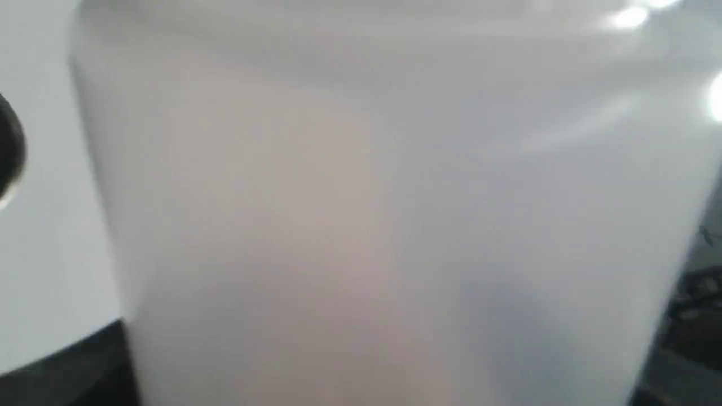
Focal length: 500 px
From the lens, the point at (108,306) is about 12.4 inches away.
The distance between the lens and the point at (68,304) is 11.9 inches.
The photo places the point at (5,294) at a depth of 11.1 inches.
From the viewpoint of this photo, the point at (72,335) is 11.6 inches away.
